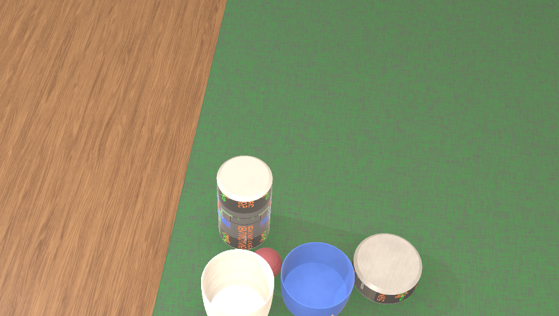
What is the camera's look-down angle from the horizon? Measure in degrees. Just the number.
54
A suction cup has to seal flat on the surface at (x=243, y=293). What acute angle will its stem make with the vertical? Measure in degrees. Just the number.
0
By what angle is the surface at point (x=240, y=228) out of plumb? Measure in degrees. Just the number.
0
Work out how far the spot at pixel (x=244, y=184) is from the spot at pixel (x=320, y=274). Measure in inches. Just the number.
6.4
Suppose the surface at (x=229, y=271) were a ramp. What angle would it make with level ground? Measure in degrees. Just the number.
85
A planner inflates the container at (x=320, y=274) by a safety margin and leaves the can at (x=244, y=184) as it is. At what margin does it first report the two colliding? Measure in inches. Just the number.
1.9
